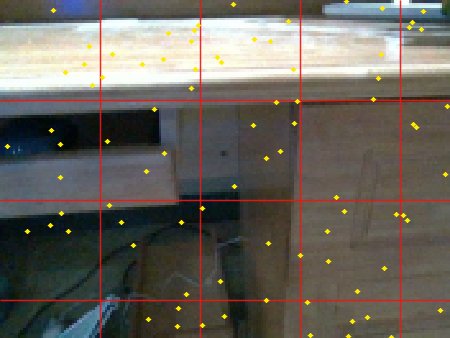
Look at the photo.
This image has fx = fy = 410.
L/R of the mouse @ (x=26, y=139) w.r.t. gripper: Left
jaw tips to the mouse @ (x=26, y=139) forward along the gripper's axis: 229 millimetres
